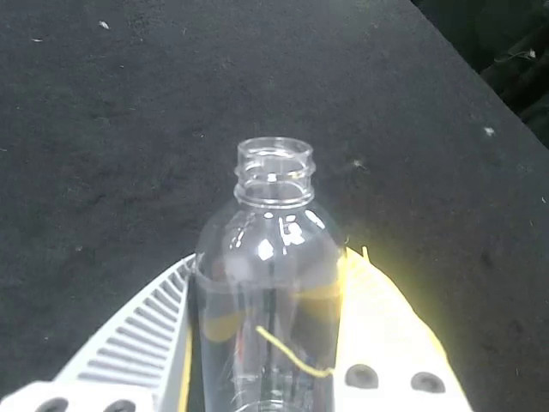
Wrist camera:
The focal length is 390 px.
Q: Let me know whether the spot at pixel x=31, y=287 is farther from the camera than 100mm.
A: yes
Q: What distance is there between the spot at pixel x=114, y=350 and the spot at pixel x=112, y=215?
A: 127mm
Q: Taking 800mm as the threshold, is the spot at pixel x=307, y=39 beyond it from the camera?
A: no
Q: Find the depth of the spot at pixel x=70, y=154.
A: 211mm
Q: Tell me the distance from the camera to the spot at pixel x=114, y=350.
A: 87mm
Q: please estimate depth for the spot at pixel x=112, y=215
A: 203mm
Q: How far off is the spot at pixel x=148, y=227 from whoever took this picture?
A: 206mm
